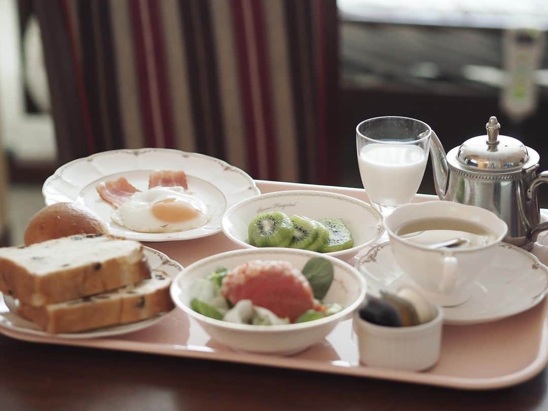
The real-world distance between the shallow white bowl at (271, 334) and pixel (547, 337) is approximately 22.3 cm.
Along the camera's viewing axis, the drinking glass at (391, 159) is 106.8 cm out.
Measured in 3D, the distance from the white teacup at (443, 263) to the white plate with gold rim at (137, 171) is 42.4 cm.
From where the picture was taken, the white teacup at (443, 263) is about 87.3 cm away.
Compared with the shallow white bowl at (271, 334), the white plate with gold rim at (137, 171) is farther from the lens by 35.3 cm.
